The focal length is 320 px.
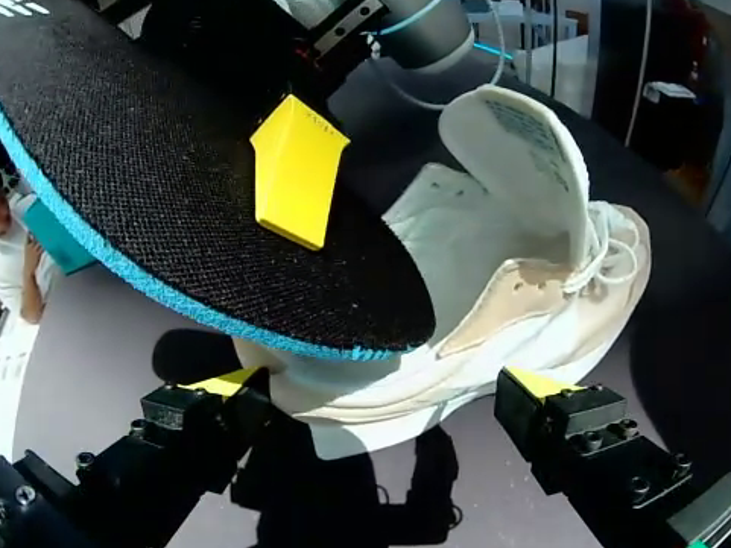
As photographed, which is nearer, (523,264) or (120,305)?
(523,264)

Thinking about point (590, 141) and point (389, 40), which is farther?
point (590, 141)

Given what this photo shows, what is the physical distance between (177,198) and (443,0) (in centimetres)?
30.7

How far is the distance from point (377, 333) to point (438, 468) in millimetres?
137

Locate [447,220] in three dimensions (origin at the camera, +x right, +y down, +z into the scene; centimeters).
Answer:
(4.1, -2.7, 15.7)

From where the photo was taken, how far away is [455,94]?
510 millimetres

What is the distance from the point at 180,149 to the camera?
6.1 cm

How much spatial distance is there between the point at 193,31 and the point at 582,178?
0.173m

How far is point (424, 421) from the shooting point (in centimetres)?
17.0

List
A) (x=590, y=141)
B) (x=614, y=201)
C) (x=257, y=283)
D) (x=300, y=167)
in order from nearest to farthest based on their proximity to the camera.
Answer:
(x=257, y=283) → (x=300, y=167) → (x=614, y=201) → (x=590, y=141)

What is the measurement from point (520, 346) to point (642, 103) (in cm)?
198.6

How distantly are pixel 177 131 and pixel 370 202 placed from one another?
0.918ft

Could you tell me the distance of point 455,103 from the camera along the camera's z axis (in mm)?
111

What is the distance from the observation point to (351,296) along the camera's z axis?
8.2 cm

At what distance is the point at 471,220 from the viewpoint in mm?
151

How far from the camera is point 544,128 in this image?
80 mm

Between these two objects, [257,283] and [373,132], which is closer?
[257,283]

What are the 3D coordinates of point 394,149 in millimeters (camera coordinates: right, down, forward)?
(37, -165, 404)

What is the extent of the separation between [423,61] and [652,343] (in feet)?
1.067

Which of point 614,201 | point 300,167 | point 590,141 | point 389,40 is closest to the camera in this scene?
point 300,167

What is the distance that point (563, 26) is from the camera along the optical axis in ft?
4.926

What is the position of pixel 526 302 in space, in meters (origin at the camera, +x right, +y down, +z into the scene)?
(0.063, 0.012, 0.116)

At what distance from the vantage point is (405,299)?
0.349 ft
